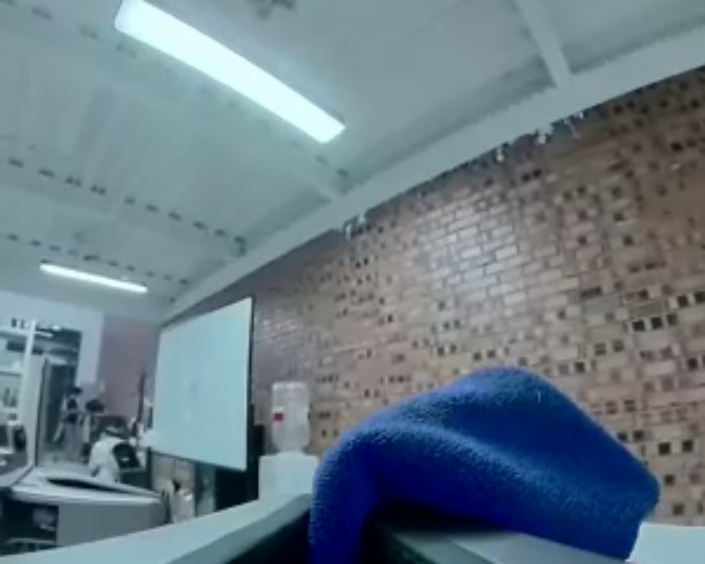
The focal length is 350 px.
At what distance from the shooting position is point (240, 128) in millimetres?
2651

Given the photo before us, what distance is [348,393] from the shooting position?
2.51 meters

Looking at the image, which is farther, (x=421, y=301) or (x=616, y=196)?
(x=421, y=301)

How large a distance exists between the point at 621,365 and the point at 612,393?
0.14m

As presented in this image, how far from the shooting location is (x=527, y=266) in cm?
189.3

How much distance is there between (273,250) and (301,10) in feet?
7.91

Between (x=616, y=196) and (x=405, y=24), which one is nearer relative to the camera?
(x=616, y=196)

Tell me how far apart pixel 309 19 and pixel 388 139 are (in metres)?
1.21

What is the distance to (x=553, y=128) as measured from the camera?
2.02m

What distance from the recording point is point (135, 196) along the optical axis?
351.0 centimetres

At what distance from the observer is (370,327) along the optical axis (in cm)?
255.5

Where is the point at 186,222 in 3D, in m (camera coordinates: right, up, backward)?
(-1.998, 0.757, -4.051)

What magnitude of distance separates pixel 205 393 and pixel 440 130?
269.8 centimetres

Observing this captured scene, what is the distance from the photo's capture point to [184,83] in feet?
7.45

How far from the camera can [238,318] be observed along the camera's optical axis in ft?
7.08

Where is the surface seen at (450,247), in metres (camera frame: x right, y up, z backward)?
(0.634, 0.227, -2.287)

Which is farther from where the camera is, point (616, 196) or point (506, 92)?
point (506, 92)
